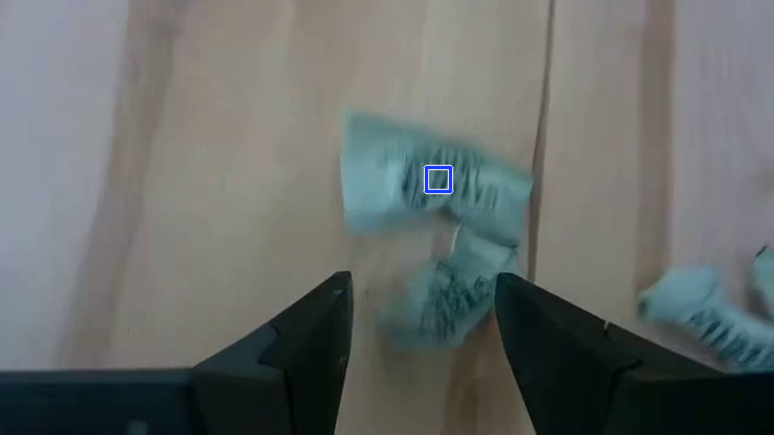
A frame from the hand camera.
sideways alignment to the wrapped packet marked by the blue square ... 3 mm to the right.
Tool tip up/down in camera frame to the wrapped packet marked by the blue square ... Up.
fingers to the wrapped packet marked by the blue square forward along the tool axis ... 13 mm.
